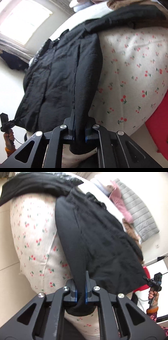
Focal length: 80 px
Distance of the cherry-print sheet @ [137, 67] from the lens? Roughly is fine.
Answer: 15 cm
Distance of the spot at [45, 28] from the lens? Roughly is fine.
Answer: 175 cm
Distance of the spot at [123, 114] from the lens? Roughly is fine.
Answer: 13 cm
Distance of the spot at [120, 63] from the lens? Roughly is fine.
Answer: 18 cm
